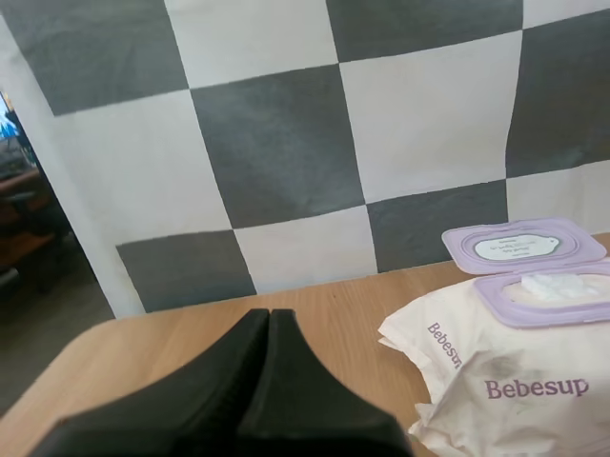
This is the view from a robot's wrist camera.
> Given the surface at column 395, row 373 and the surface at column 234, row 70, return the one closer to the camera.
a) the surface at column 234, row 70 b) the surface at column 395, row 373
b)
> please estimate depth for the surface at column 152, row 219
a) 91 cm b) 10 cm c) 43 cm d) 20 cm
c)
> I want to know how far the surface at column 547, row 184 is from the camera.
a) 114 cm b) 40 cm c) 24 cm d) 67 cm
b)
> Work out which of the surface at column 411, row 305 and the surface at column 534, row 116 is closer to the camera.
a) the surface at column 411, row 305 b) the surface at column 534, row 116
a)
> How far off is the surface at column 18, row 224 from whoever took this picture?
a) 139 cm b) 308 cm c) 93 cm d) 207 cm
d)
